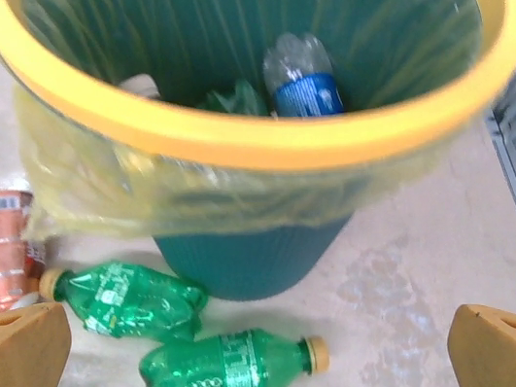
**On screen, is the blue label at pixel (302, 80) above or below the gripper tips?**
In the photo, the blue label at pixel (302, 80) is above the gripper tips.

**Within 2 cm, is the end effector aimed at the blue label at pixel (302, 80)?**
No

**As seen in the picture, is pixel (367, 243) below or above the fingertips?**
Pixel (367, 243) appears above the fingertips in the picture.

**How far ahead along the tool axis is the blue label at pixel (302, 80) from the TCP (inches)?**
Around 10.0 in to go.

